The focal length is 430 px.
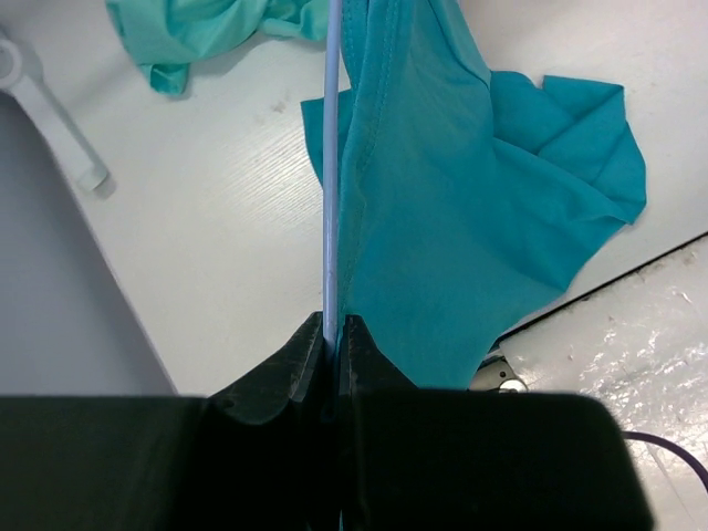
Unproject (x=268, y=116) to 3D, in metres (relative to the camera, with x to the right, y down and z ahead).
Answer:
(-0.089, -0.170, 0.473)

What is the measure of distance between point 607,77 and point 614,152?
0.074 metres

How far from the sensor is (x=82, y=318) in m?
0.477

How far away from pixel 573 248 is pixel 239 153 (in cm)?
36.0

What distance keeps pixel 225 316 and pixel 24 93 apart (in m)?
0.356

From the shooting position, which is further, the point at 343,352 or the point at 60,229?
the point at 60,229

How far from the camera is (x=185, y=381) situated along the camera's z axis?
511 mm

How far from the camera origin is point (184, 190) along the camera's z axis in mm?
497

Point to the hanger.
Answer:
(330,166)

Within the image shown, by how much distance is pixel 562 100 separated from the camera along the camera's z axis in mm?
404

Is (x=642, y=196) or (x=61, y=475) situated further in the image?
(x=642, y=196)

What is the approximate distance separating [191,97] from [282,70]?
4.37 inches

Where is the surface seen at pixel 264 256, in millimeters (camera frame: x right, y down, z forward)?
(-94, -18, 482)

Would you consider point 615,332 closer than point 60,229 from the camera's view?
Yes

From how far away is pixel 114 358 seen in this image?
1.596 feet

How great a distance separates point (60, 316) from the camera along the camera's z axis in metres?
0.451

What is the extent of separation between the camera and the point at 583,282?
0.421m

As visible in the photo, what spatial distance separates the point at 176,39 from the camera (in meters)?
0.428
